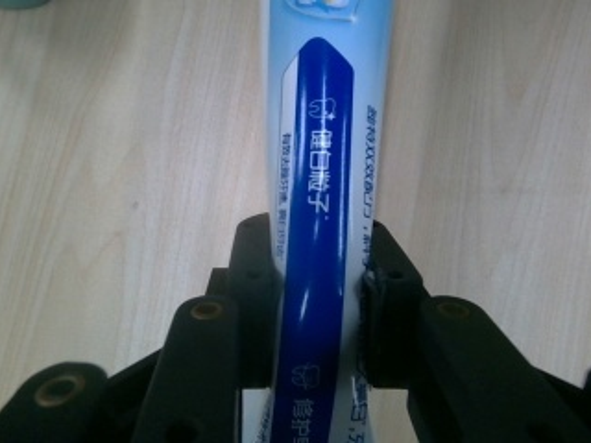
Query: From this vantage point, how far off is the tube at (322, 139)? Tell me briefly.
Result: 3.0 inches.
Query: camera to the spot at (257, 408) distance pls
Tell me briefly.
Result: Close to 3.2 inches.
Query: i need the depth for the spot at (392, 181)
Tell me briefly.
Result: 7.3 inches, roughly.
